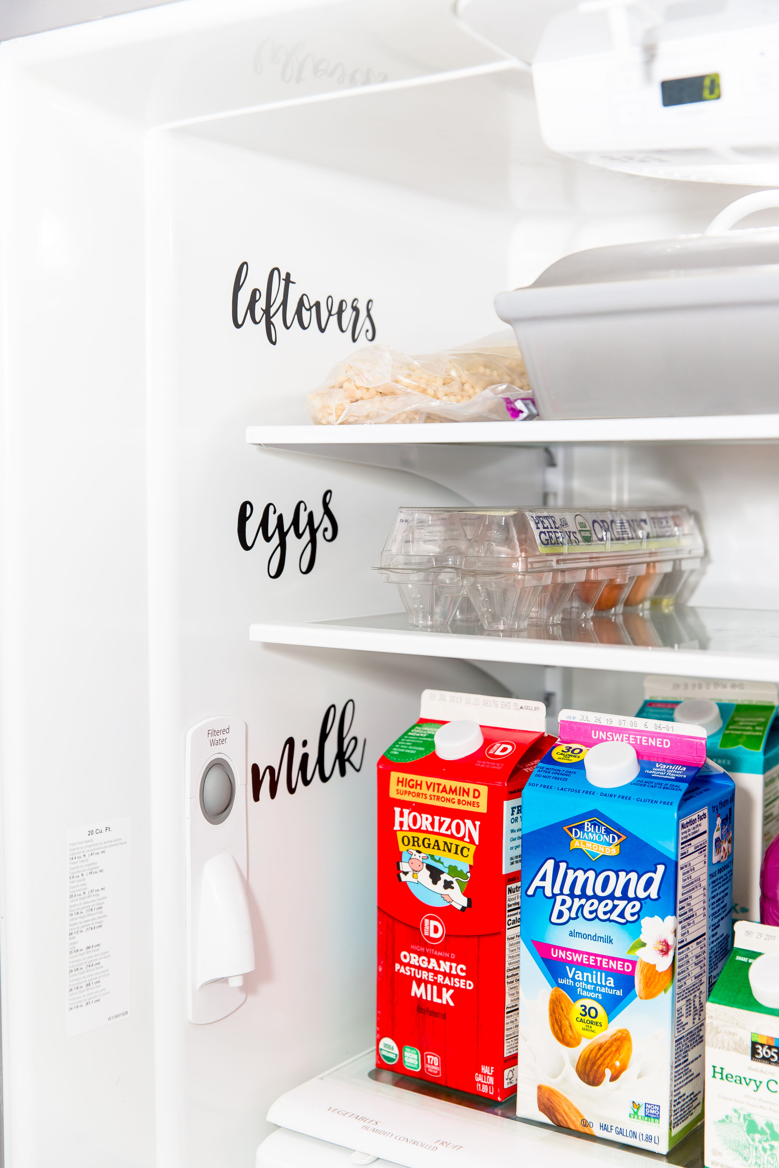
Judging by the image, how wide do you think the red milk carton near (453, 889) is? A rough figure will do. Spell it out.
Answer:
nine centimetres
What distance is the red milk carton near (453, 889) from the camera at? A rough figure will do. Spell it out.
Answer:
one hundred two centimetres
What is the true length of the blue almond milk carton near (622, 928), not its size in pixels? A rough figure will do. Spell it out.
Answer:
twenty-five centimetres
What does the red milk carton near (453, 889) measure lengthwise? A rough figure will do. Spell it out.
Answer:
twenty-five centimetres
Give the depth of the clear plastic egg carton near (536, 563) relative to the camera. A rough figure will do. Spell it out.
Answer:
one hundred two centimetres
